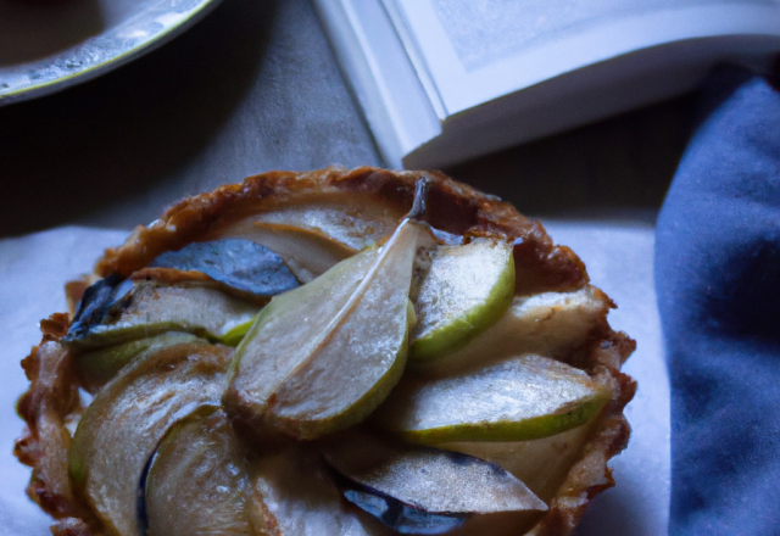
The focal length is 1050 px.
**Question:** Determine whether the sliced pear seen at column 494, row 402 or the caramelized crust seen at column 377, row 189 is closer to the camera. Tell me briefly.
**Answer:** Looks like the sliced pear.

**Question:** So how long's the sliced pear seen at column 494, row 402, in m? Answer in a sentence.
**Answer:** I'd guess 0.057 metres.

